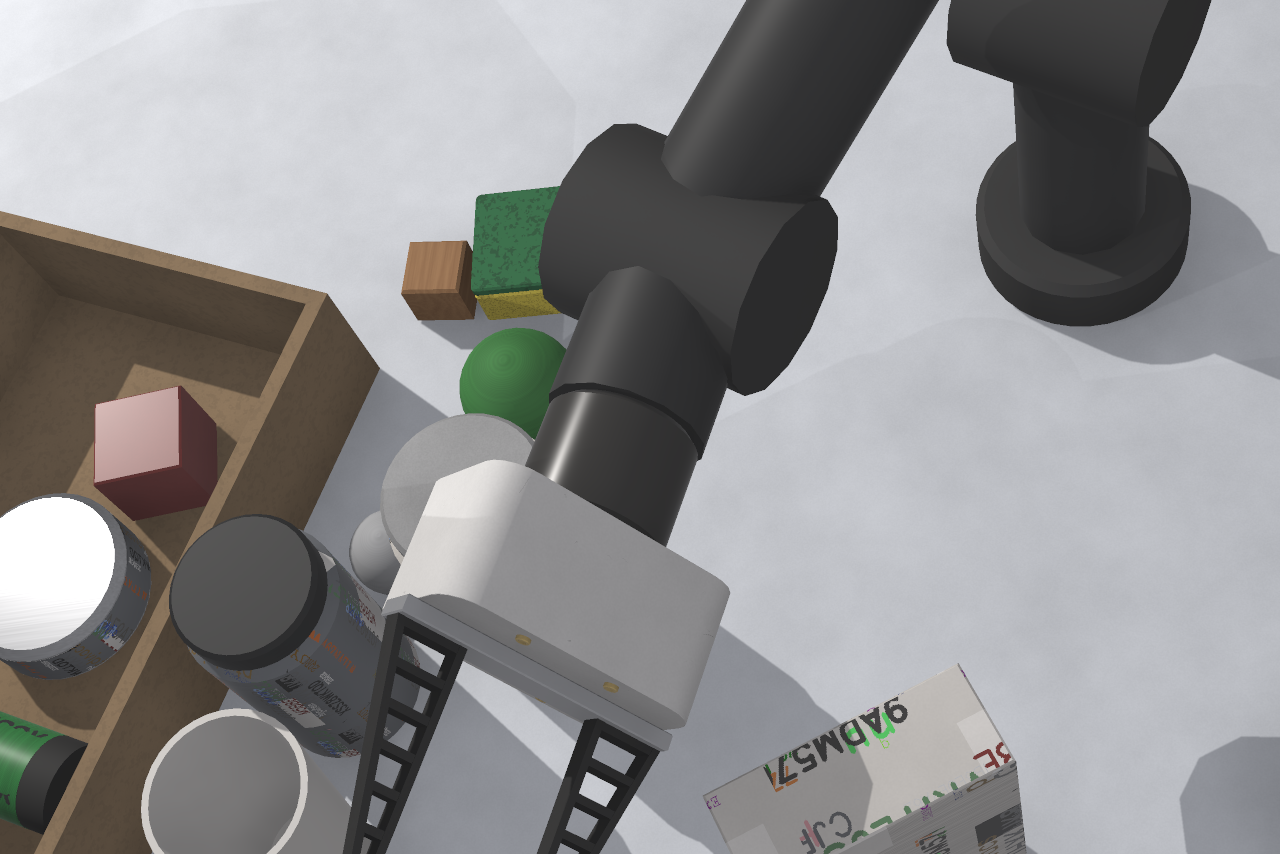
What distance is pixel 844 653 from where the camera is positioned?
2.707 feet

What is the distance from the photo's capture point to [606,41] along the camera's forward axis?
3.288ft

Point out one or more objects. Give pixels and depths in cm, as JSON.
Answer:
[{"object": "jar", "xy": [286, 630], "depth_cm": 73.8}, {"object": "ball", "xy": [512, 376], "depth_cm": 85.8}]

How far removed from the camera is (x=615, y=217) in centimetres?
64.0

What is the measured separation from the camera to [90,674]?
89.5cm

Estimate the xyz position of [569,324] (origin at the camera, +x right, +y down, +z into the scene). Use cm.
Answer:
(-3.5, -5.1, 92.9)

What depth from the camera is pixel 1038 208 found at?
83.1 cm

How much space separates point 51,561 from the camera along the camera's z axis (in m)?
0.886

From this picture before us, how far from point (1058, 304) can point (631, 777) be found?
35.1cm

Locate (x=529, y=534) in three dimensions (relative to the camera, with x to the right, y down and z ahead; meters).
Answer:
(-0.034, 0.033, 0.577)

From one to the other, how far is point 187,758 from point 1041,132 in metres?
0.433

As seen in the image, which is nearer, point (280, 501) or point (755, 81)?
point (755, 81)

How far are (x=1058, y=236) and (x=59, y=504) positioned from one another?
483 mm

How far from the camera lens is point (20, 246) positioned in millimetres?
951

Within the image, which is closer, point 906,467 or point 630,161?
point 630,161

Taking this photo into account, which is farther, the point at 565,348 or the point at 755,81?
the point at 565,348

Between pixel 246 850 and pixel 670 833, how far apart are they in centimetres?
18.4

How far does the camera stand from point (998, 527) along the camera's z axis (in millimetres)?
836
